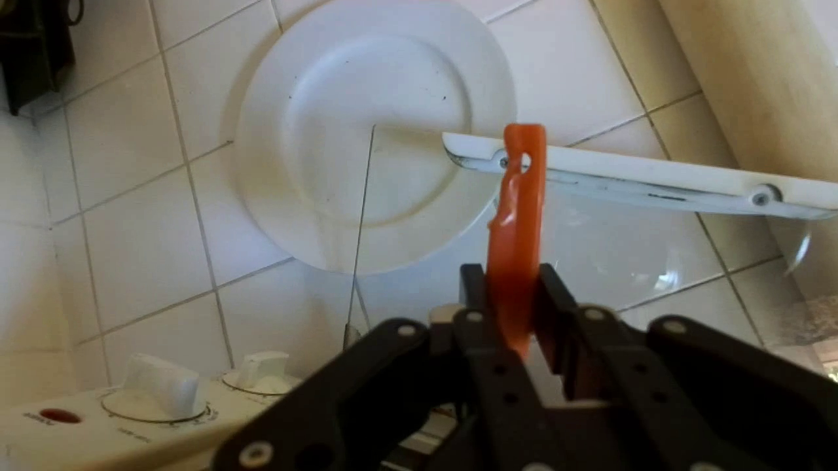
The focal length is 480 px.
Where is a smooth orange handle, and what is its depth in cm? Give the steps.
Pixel: (516, 226)
Edges: (489, 238), (539, 242)
Size in the image = √((539 − 489)² + (242 − 238)²) = 50 px
Physical size ≈ 1.7 cm
Depth = focal length × physical size / size in the image = 480 × 1.7 / 50 = 16.3 cm
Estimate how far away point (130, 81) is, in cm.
43.3
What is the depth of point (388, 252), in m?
0.319
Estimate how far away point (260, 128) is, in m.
0.365
